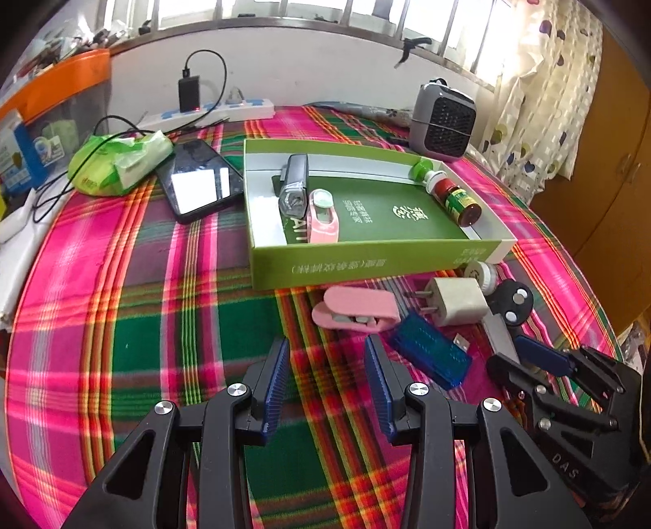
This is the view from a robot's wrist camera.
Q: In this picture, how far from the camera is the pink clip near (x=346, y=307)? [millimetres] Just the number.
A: 127
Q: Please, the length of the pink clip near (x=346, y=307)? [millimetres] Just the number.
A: 47
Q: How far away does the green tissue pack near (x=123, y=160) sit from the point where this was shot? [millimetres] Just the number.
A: 166
